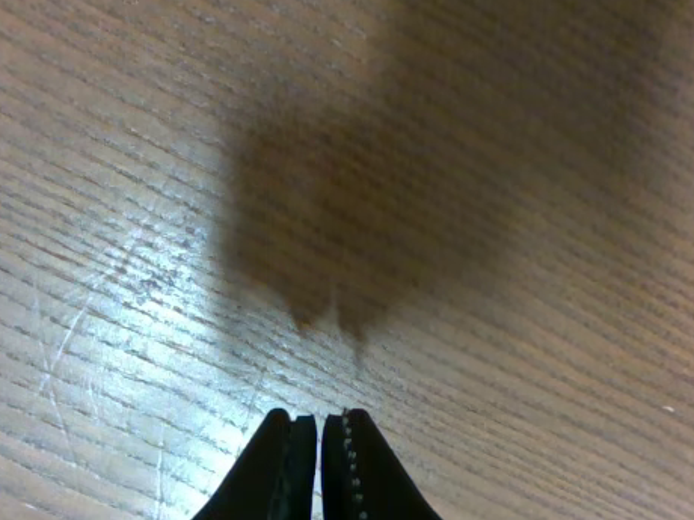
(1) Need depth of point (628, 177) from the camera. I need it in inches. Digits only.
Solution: 4.5
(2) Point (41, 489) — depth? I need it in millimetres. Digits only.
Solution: 120
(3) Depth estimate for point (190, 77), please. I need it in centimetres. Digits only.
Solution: 10.1
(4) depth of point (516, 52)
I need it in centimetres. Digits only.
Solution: 10.6
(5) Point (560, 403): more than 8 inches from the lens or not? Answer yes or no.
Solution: No.
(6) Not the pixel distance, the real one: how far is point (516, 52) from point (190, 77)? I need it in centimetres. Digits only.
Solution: 6.9
